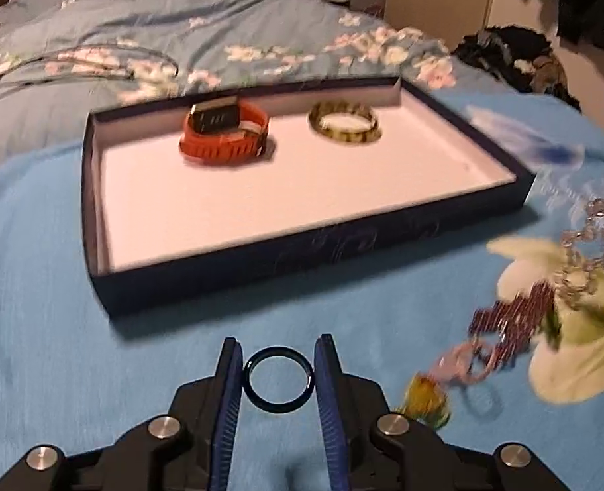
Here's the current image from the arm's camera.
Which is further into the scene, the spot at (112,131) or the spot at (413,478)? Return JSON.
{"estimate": "spot at (112,131)"}
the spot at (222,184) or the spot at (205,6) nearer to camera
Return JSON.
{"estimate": "spot at (222,184)"}
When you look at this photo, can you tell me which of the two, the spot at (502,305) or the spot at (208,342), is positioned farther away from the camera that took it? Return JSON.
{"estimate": "spot at (502,305)"}
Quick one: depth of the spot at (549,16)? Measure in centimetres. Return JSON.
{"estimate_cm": 135.5}
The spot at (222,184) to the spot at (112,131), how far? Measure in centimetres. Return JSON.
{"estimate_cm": 11.4}
